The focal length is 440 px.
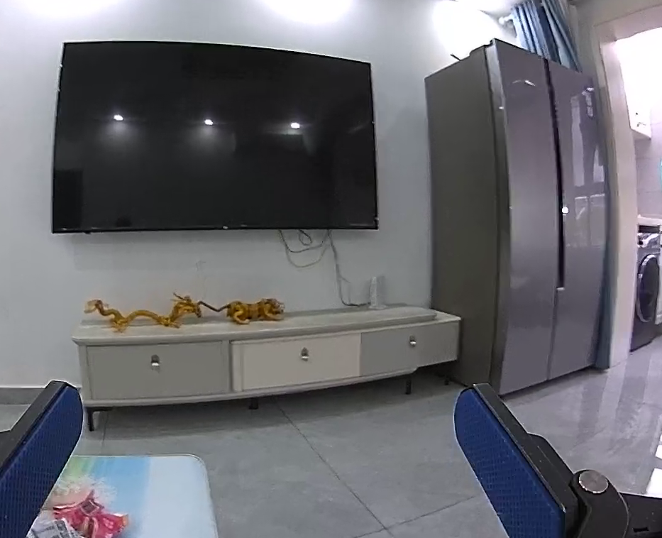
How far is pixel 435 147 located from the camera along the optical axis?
238.2 centimetres

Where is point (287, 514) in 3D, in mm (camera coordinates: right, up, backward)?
(-105, -722, -1144)

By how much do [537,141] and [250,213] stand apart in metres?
1.463

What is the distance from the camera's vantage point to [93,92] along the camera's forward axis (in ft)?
5.291

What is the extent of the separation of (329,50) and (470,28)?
1165 mm

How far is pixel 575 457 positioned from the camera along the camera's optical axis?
1.373 meters

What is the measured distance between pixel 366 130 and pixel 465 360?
1297 millimetres

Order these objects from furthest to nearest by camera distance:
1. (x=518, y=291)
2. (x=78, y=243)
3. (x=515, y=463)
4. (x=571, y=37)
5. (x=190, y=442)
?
(x=571, y=37) → (x=518, y=291) → (x=78, y=243) → (x=190, y=442) → (x=515, y=463)

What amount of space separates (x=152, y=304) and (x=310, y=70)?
1.369 meters

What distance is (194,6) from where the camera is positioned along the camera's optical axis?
1.831m

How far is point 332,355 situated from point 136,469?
4.628 ft

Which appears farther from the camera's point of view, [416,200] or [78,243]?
[416,200]

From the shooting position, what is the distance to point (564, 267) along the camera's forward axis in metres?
2.096

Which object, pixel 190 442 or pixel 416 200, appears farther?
pixel 416 200

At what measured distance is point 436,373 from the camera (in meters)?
2.403

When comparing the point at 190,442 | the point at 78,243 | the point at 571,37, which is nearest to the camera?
the point at 190,442

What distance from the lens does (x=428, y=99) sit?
2.390 metres

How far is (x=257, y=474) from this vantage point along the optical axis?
4.484 feet

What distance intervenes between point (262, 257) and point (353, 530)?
4.363ft

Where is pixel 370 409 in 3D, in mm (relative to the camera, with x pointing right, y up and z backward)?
(191, -646, -1949)

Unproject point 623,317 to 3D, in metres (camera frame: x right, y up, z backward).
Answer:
(1.882, -0.312, -2.330)

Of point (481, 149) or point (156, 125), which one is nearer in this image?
point (156, 125)

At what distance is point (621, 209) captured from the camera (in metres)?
2.239
